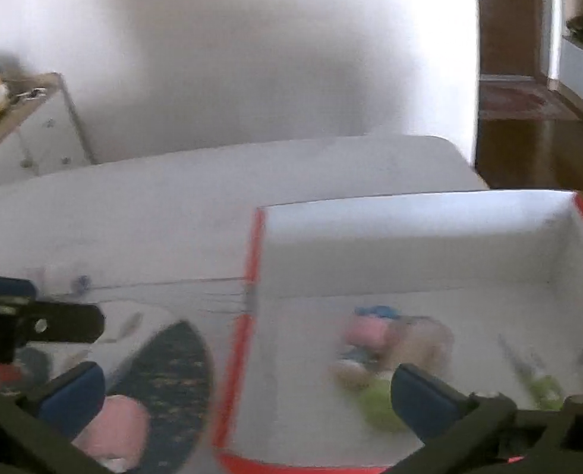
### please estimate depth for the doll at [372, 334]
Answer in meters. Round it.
roughly 0.33 m

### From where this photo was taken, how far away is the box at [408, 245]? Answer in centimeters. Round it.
roughly 36 cm

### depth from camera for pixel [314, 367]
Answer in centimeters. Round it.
roughly 34 cm

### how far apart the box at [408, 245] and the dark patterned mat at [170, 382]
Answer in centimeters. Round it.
roughly 23 cm

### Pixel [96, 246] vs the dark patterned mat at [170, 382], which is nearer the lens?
the dark patterned mat at [170, 382]

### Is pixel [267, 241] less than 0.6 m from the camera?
yes

